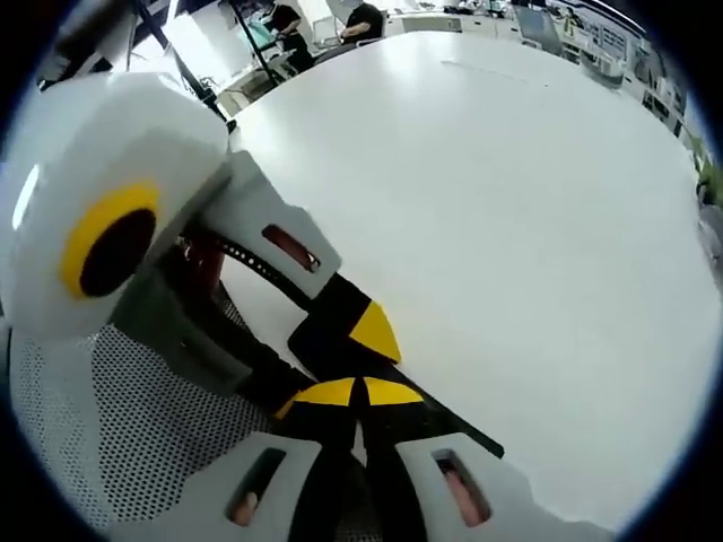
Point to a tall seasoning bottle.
The camera can't see the tall seasoning bottle from here.
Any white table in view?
Yes.
